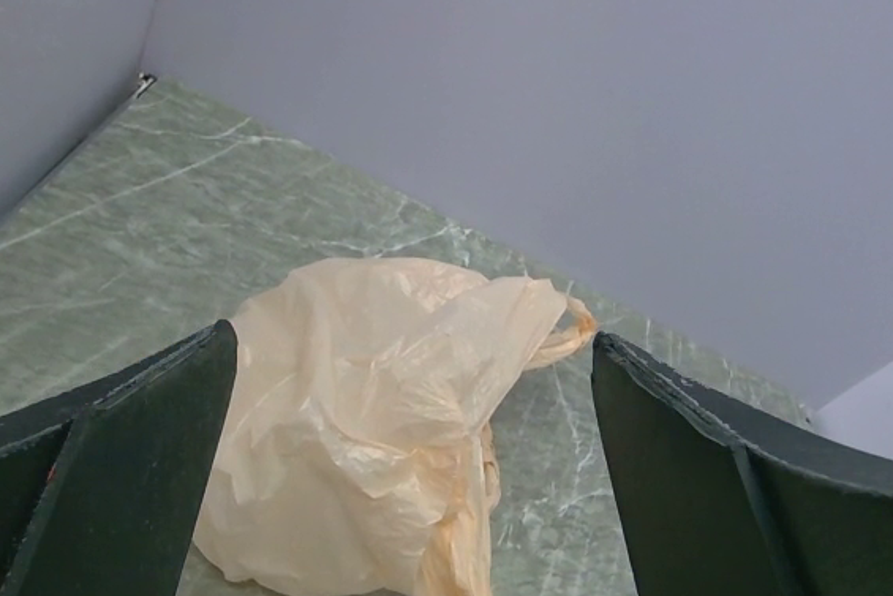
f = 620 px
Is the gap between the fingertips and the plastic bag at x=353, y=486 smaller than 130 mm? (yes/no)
no
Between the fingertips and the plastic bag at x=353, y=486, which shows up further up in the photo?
the fingertips
